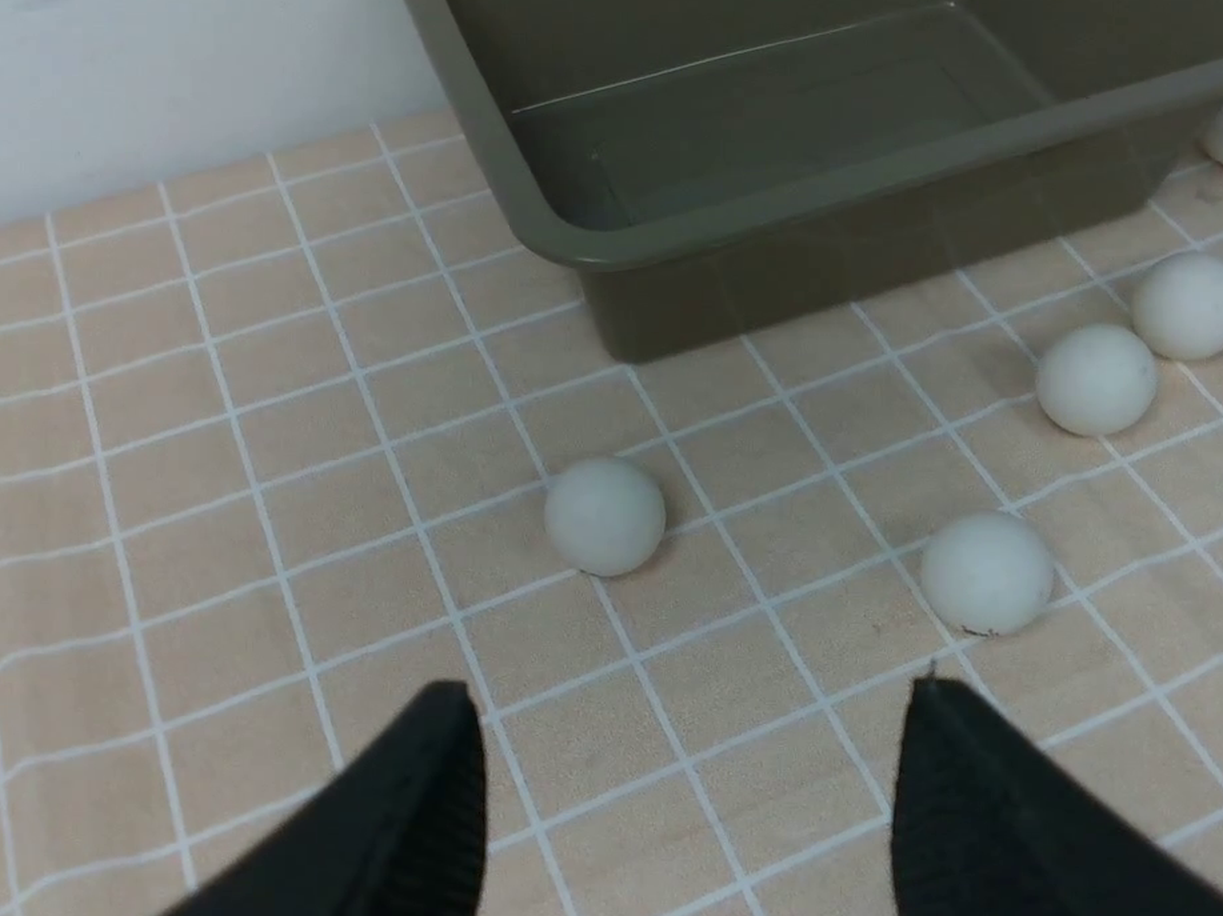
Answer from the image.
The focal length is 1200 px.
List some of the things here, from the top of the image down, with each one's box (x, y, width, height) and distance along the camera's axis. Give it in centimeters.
- white ball: [1036, 324, 122, 113]; 41.4 cm
- white ball: [544, 457, 122, 120]; 38.2 cm
- white ball: [920, 512, 135, 124]; 36.6 cm

